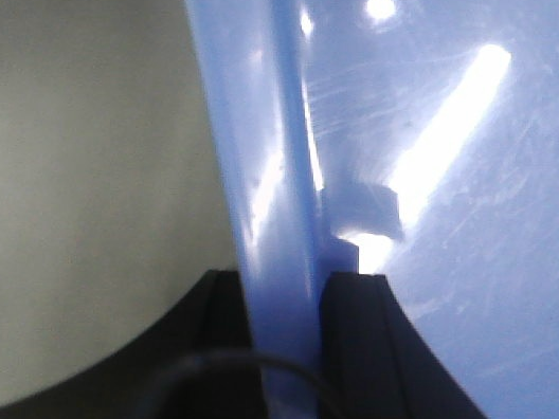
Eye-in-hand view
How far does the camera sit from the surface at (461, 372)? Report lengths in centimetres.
Somewhere near 17.1 cm.

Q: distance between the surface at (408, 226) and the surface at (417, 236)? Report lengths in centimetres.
Just about 0.4 cm.

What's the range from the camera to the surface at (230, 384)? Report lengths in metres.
Maybe 0.082 m.

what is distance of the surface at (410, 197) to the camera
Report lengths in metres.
Close to 0.155 m.

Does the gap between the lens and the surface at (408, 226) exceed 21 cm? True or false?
false

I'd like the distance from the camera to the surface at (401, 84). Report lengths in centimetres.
Around 14.4 cm.

